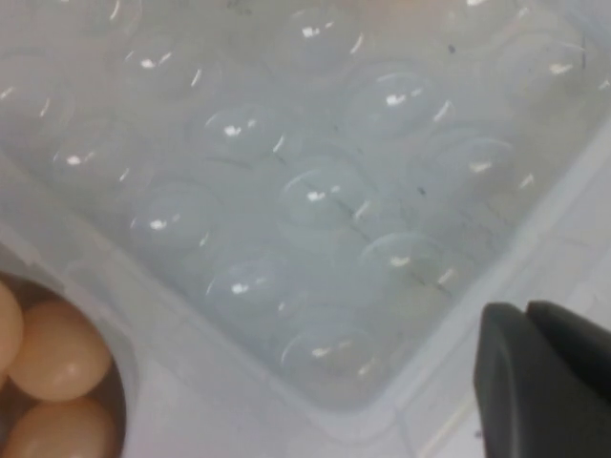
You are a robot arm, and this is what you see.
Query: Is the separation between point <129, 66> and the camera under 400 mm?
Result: yep
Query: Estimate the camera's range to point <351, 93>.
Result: 277 mm
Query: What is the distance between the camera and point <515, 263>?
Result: 280 mm
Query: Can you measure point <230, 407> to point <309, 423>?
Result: 40 mm
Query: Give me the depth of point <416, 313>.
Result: 283 mm
